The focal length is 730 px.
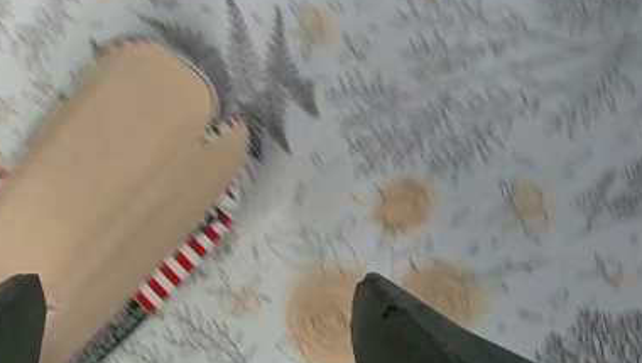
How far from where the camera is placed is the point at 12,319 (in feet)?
0.389

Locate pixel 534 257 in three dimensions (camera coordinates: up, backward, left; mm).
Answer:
(-28, -281, -76)

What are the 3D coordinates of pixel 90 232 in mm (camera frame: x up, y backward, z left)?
(-23, -317, 104)

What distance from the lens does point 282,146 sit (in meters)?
0.310

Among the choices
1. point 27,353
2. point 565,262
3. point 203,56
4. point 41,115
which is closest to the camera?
point 27,353

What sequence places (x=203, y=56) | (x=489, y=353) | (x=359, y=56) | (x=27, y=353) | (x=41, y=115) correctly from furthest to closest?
(x=41, y=115), (x=203, y=56), (x=359, y=56), (x=27, y=353), (x=489, y=353)

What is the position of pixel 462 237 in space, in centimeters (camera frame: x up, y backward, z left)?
(-2.1, -28.8, -5.2)

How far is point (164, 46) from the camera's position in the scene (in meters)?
0.326

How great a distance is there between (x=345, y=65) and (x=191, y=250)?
0.097 meters

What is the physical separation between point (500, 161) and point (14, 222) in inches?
8.25

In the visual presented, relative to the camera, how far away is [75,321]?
29.0cm

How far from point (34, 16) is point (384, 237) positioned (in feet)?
0.669

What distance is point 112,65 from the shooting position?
0.303 m

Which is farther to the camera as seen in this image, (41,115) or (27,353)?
(41,115)

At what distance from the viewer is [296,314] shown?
1.019ft

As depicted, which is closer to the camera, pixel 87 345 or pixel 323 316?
pixel 87 345

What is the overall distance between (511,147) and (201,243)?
0.391ft

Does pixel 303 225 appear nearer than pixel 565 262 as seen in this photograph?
No

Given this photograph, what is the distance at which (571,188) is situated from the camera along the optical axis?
276 millimetres

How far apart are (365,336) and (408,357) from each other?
1.08 inches

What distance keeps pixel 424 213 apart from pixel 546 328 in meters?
0.060

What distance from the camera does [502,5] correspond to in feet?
0.924

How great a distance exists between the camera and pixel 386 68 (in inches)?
11.64
